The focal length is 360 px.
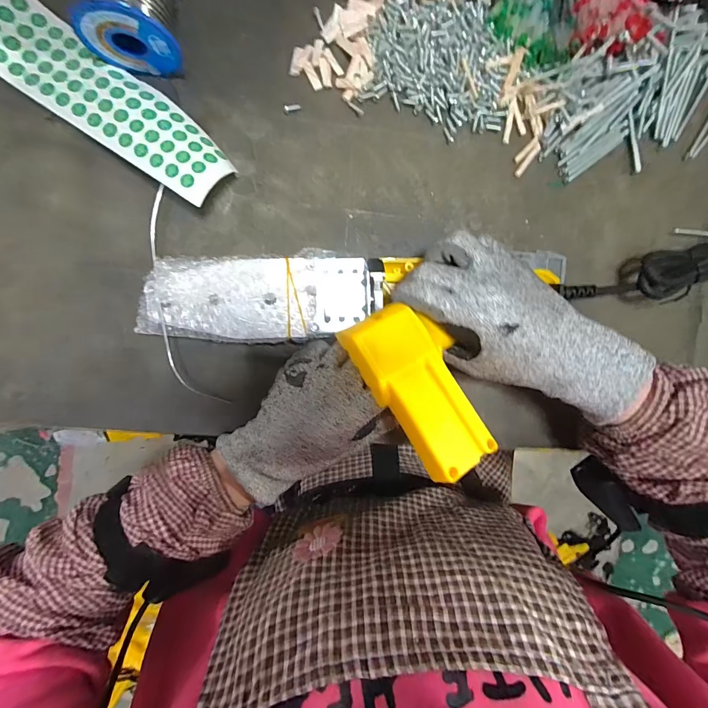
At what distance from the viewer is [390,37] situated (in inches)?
11.18

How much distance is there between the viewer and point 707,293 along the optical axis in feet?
1.101

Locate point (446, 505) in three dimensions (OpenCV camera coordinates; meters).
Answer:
(0.087, 0.142, 0.338)

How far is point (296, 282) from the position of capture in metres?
0.272

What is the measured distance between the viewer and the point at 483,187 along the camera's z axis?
0.312 m

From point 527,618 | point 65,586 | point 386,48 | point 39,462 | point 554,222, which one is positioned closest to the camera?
point 527,618

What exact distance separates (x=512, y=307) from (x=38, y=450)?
1.304m

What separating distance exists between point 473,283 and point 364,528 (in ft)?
0.685

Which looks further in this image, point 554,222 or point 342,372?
point 554,222

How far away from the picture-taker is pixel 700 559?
0.856 feet

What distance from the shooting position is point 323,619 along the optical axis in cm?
21.8

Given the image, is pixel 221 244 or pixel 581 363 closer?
pixel 581 363

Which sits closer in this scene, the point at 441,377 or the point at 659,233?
the point at 441,377

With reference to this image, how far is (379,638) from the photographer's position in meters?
0.206

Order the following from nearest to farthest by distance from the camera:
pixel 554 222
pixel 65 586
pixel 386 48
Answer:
pixel 65 586
pixel 386 48
pixel 554 222

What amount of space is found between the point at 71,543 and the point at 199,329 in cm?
17.8

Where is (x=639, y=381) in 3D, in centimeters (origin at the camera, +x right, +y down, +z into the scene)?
(18.3, 1.8, 23.2)

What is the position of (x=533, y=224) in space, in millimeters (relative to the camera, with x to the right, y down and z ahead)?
(157, -114, 317)

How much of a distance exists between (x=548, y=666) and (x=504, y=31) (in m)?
0.425

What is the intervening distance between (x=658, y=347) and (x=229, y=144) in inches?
17.15

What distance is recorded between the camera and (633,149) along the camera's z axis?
315 mm

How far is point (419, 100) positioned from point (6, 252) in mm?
346

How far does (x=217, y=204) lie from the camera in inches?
11.45
